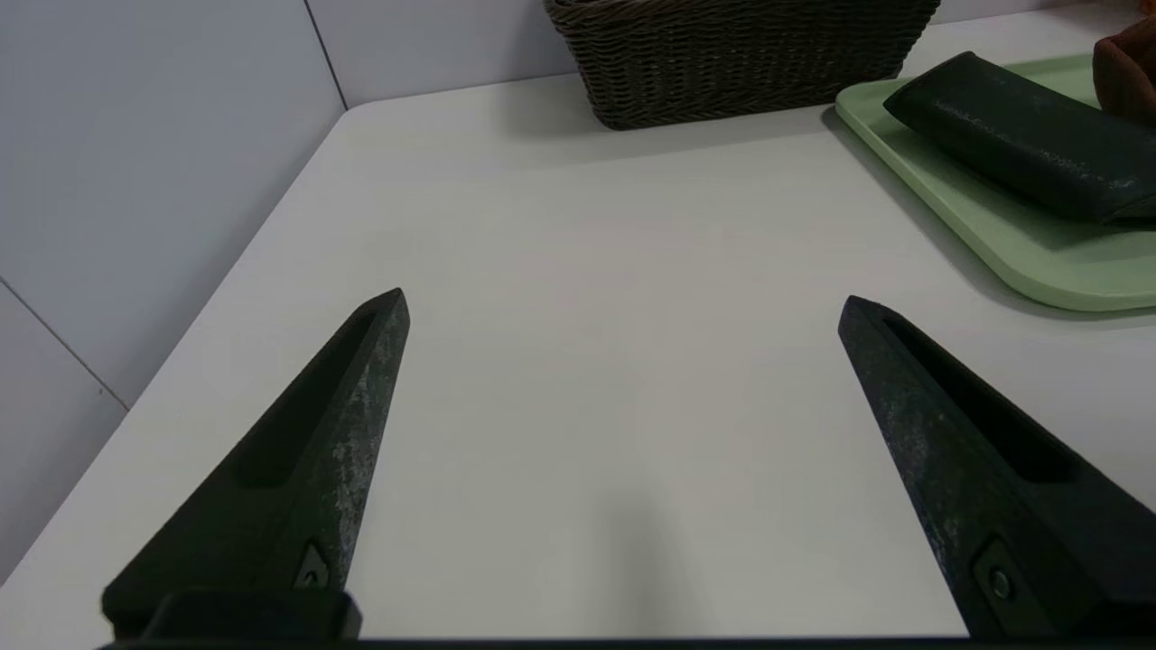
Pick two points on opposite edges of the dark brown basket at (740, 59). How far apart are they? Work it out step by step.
Physical size ~ 24.6 cm
Edges: (577, 65), (901, 65)
Size in pixels = 901 - 577 = 324 px
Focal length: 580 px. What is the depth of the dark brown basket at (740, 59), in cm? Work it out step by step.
Distance = focal length * physical size / size in pixels = 580 * 24.6 / 324 = 44.0 cm
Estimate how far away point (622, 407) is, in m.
0.247
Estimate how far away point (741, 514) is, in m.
0.202
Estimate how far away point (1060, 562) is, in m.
0.066
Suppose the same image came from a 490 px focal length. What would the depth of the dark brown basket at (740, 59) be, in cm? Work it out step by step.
Distance = focal length * physical size / size in pixels = 490 * 24.6 / 324 = 37.2 cm
